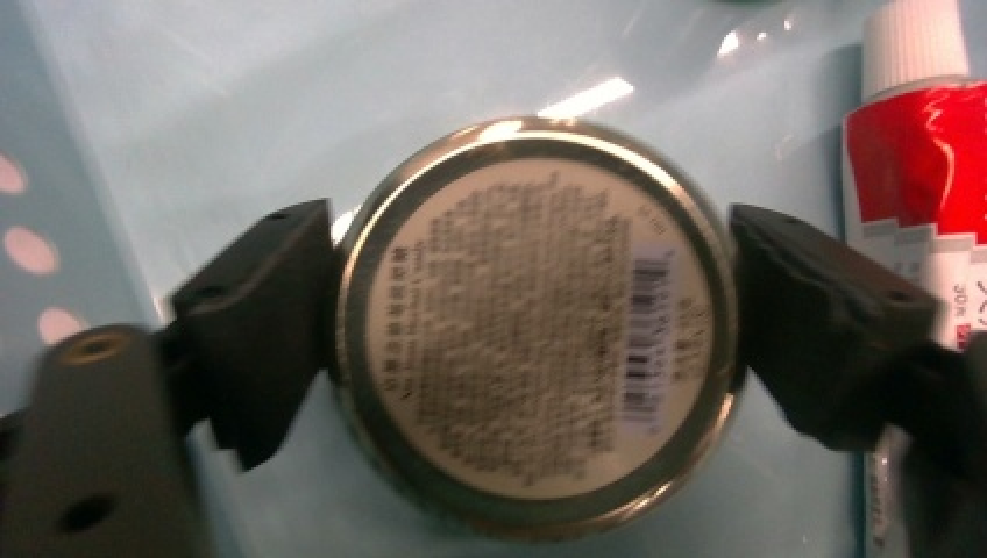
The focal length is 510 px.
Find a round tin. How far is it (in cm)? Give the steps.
Pixel: (536, 308)
Edge pixels: (337, 334), (737, 322)
Size in pixels = √((737 − 337)² + (334 − 322)²) = 400 px
Actual size ≈ 6.0 cm
Distance from the camera = focal length × actual size / size in pixels = 510 × 6.0 / 400 = 7.7 cm
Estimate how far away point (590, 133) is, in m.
0.074
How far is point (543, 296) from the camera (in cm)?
7.4
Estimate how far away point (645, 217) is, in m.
0.074
